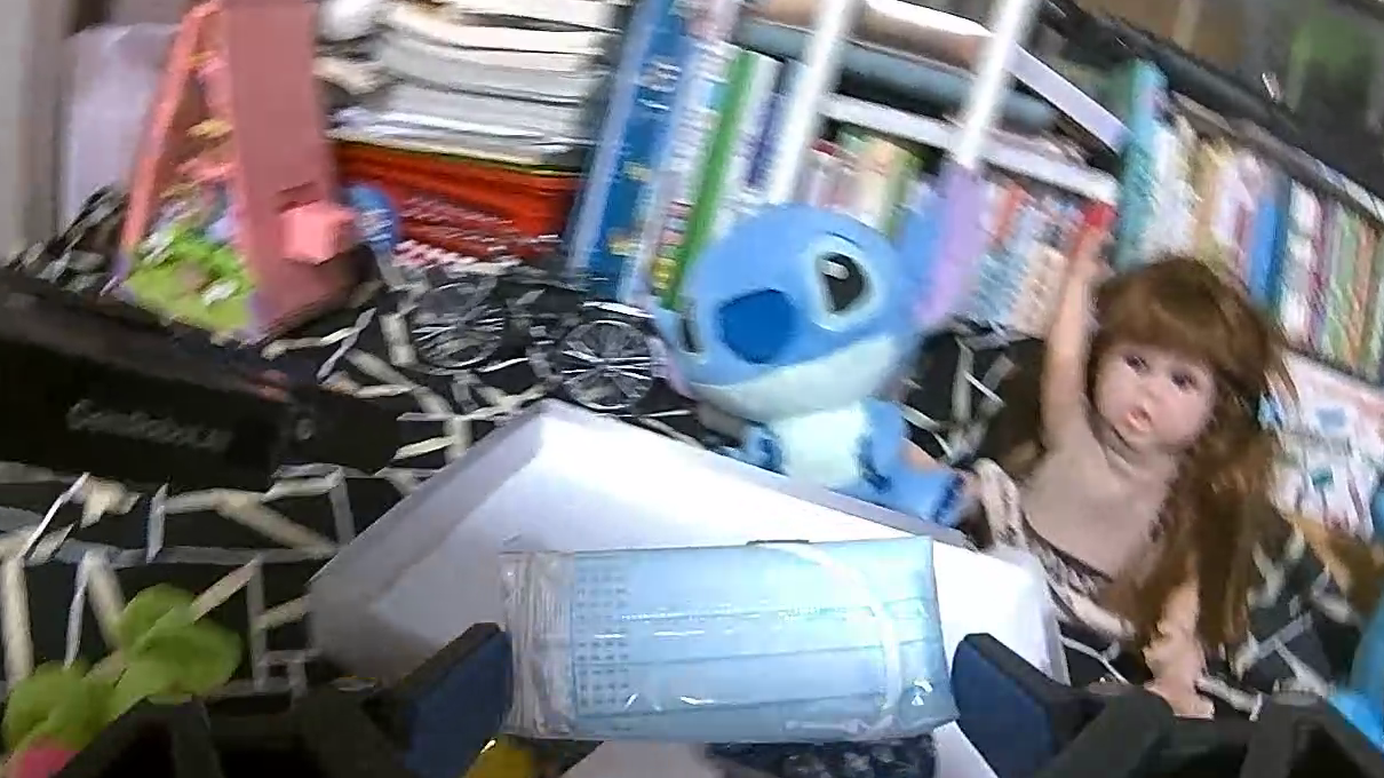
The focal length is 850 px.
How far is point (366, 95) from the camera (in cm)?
59.2
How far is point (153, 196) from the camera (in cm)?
52.5
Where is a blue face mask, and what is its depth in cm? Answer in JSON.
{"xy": [750, 644], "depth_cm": 15.1}
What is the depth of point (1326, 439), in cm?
47.6
